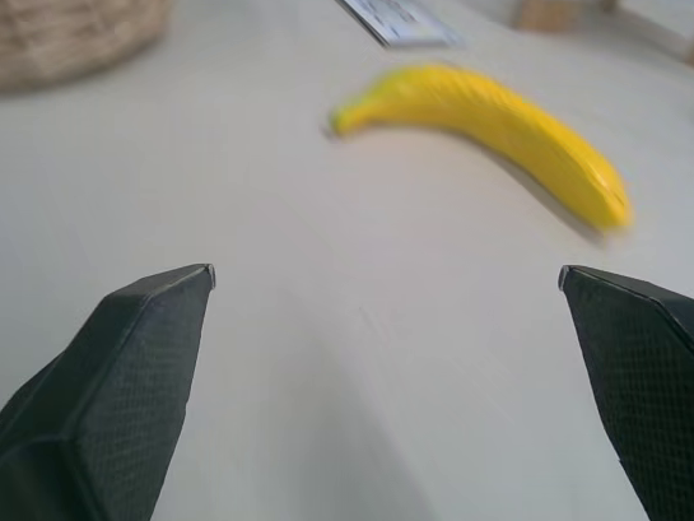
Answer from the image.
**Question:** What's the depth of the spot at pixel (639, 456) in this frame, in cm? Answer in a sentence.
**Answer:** I'd say 7.4 cm.

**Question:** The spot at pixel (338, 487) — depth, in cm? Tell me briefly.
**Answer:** 14.5 cm, roughly.

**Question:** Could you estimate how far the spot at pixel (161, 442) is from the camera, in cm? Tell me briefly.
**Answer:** 7.6 cm or so.

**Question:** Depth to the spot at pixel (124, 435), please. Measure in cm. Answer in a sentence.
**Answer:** The spot at pixel (124, 435) sits about 6.4 cm away.

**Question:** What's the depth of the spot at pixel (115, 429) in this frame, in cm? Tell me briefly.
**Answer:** 6.2 cm from the camera.

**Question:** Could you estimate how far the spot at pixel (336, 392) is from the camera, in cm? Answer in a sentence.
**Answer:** That's 16.5 cm.

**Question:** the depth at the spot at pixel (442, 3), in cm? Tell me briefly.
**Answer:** Looks like 44.6 cm.

